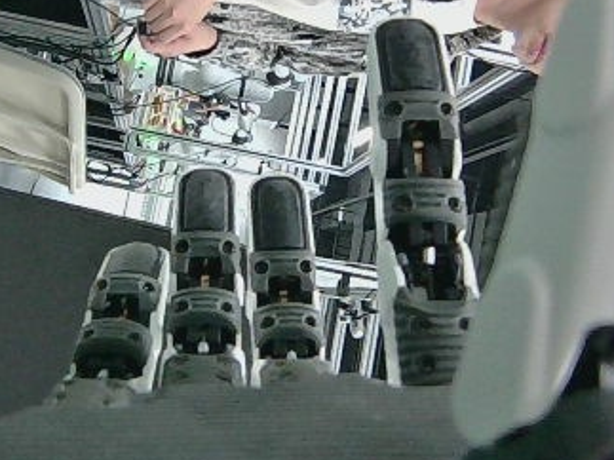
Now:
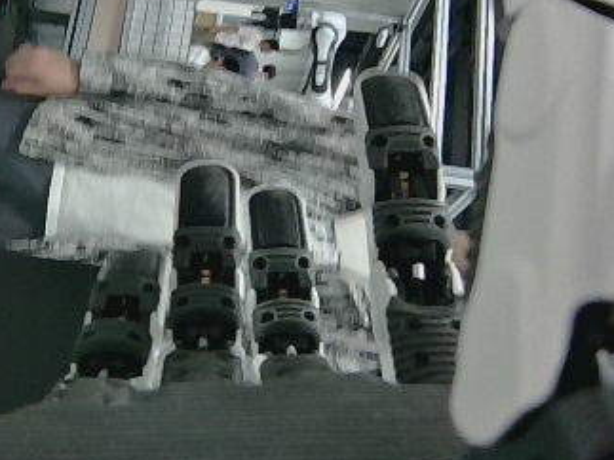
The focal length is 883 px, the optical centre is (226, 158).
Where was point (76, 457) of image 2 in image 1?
on the gripper
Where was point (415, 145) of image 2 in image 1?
moved
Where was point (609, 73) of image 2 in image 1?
moved
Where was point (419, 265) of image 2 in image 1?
moved
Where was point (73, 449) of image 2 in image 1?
on the gripper
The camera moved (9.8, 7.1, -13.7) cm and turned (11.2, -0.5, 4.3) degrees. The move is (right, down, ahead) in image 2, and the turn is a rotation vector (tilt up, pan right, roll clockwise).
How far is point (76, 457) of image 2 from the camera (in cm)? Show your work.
Match in image 1: it moves with the camera, so can't triangulate
Depth by eye ≈ 11.5 cm
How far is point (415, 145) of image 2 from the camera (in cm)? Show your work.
Match in image 1: it moved, so can't triangulate
Depth by eye ≈ 22.6 cm
